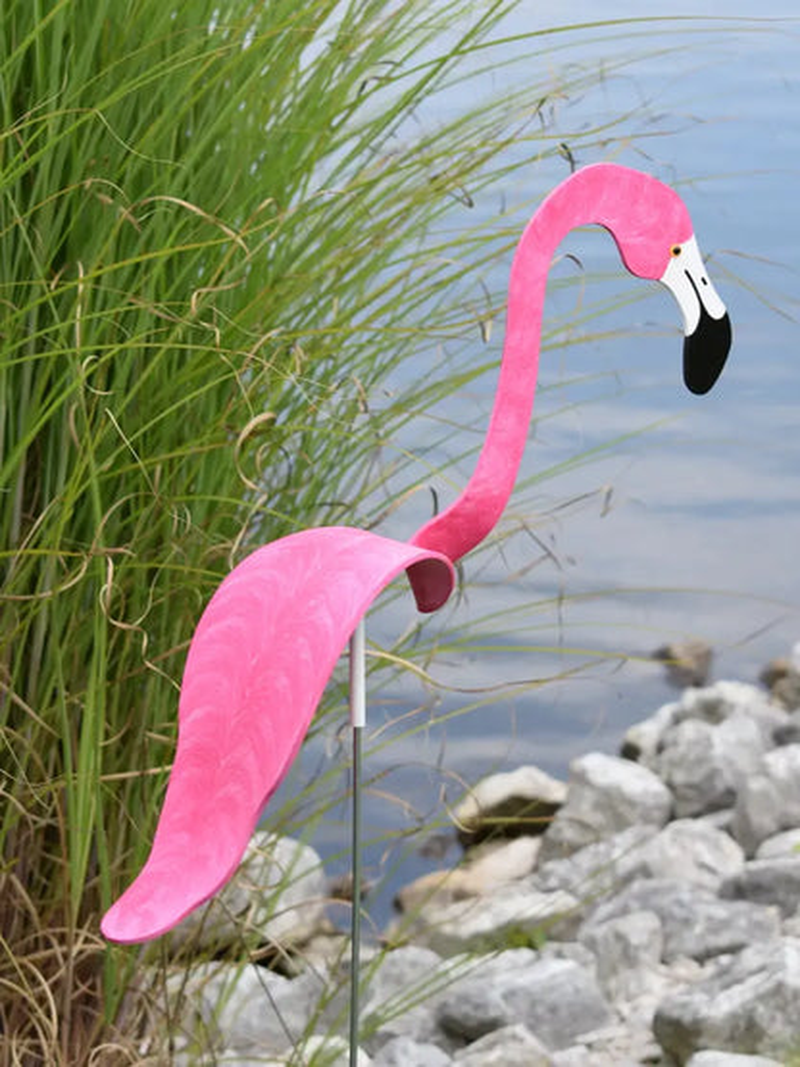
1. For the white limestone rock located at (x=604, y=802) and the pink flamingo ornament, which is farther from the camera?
white limestone rock
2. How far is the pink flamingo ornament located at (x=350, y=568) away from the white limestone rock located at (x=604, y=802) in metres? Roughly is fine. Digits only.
1.8
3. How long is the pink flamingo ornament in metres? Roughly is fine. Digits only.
0.7
